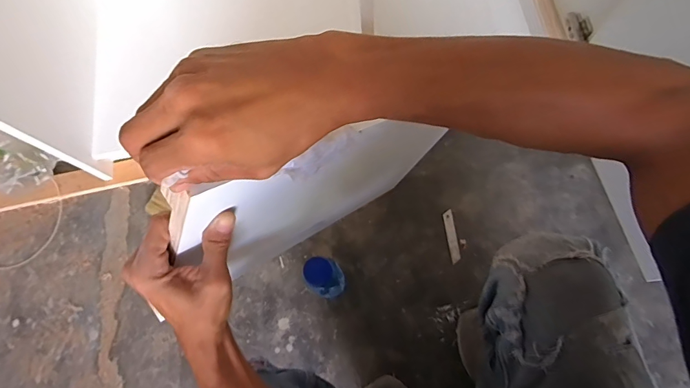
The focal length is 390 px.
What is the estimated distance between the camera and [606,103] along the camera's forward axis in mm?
244

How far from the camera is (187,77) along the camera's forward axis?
0.209 m

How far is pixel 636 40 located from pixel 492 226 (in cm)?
40.4

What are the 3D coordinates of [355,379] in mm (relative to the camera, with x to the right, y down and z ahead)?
(19, 333, 706)

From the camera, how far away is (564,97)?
0.796 ft

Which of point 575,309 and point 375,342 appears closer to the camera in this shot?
point 575,309

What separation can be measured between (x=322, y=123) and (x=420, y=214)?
1.908 feet

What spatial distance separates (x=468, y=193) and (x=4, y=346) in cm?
95.8

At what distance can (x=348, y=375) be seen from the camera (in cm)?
70.9

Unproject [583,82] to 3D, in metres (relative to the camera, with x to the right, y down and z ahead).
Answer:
(0.146, -0.068, 0.242)

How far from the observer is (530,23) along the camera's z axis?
77.3cm

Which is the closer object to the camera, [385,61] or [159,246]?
[385,61]

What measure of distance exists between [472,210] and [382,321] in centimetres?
27.5

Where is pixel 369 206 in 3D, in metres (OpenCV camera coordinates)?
(0.050, 0.025, 0.796)

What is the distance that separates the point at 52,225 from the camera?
837 millimetres

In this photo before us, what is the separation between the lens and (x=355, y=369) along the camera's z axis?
71.0cm

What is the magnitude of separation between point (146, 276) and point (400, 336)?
1.683 ft

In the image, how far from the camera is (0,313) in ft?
2.583

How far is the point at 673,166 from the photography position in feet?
0.797

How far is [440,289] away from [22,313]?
0.825 meters

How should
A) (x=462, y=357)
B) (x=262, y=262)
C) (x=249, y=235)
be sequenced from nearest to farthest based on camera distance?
(x=249, y=235), (x=462, y=357), (x=262, y=262)

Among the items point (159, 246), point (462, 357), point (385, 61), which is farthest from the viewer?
point (462, 357)
